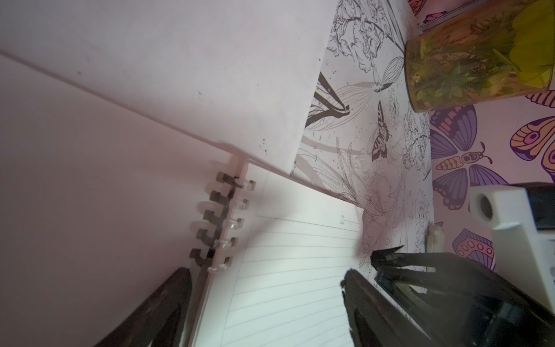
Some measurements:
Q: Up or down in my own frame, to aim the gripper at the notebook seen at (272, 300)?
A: It's down.
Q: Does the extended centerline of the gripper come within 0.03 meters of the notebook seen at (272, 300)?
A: No
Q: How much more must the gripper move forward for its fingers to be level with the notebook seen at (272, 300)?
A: 1.7 centimeters along the approach axis.
